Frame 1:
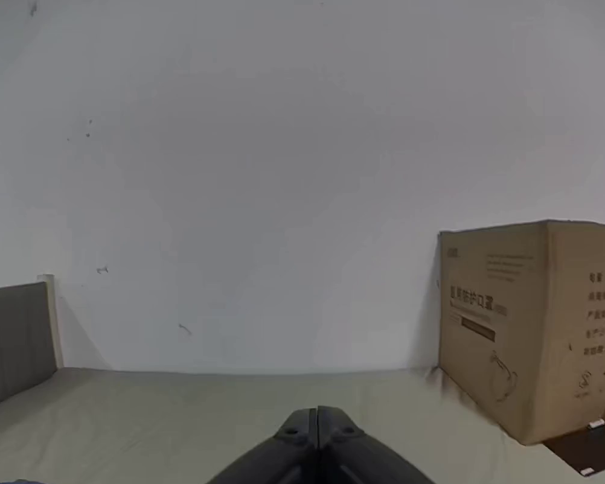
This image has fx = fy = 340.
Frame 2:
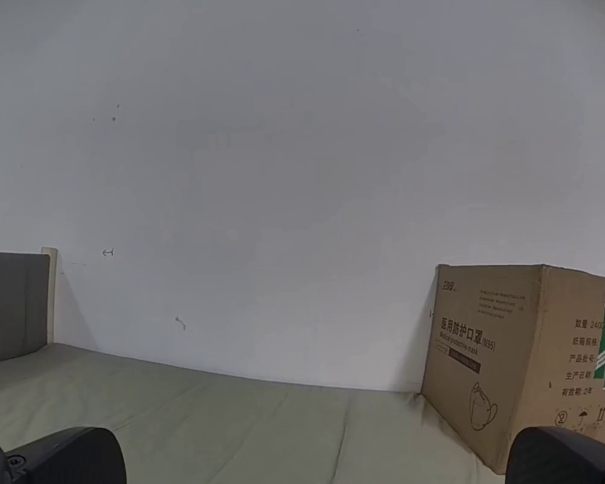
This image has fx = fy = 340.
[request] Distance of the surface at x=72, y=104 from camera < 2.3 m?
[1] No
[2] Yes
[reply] [2] Yes
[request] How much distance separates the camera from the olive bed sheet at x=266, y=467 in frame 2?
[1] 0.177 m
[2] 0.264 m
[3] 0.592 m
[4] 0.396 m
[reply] [3] 0.592 m
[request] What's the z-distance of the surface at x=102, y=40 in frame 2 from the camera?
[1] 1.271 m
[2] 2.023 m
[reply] [1] 1.271 m
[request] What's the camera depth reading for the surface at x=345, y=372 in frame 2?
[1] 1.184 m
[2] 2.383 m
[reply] [1] 1.184 m
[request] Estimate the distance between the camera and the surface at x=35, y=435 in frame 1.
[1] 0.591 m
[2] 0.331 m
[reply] [1] 0.591 m
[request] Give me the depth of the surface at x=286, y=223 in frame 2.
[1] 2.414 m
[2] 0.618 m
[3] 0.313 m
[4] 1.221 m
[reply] [4] 1.221 m
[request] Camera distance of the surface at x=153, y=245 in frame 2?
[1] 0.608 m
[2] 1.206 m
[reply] [2] 1.206 m
